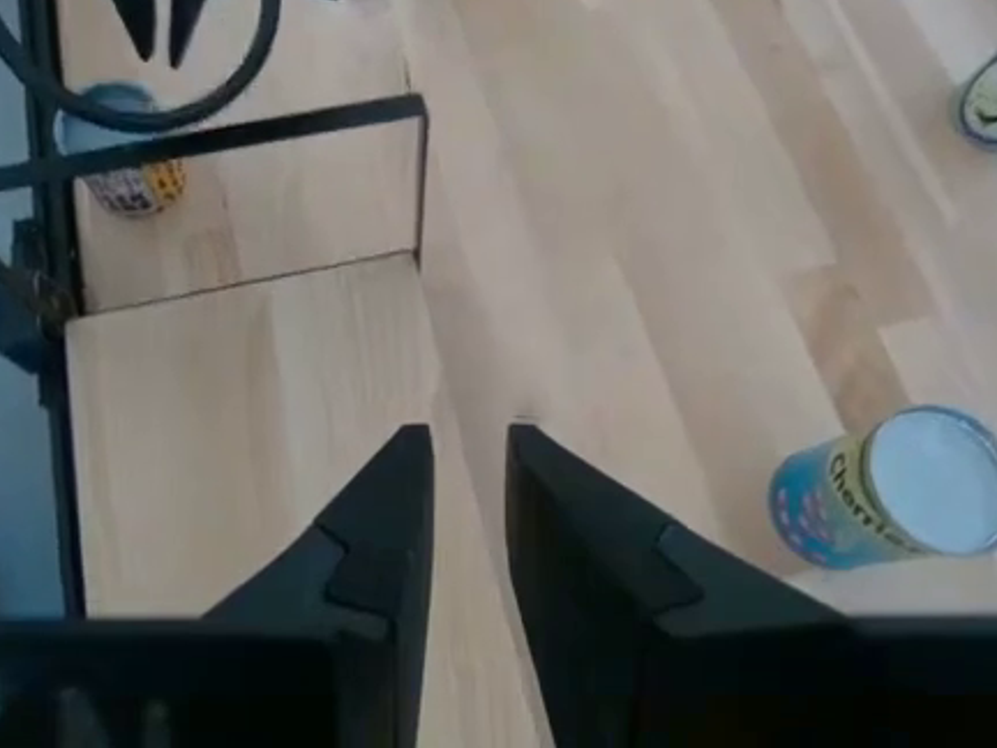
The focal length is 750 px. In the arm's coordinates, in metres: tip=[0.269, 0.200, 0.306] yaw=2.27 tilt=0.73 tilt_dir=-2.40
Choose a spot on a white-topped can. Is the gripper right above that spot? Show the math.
White-topped can: pixel (894, 485)
Going straight down, the gripper lands at: (453, 577)
Offset right in the picture: about 0.197 m
Offset up in the picture: about 0.034 m
Picture right, in the arm's axes = (cos(yaw), sin(yaw)) = (cos(2.27), sin(2.27)) = (-0.644, 0.765)
Picture up, in the arm's axes = (-sin(yaw), cos(yaw)) = (-0.765, -0.644)
Move = offset right * picture right + offset up * picture up = 0.197 * (-0.644, 0.765) + 0.034 * (-0.765, -0.644) = (-0.153, 0.129) m
Target = tip + move = (0.269, 0.200) + (-0.153, 0.129) = (0.116, 0.329) m
Distance to move = sqrt((-0.153)^2 + 0.129^2) = 0.200 m
Lined up (within 0.02 m)? 0.200 >= 0.02, so no
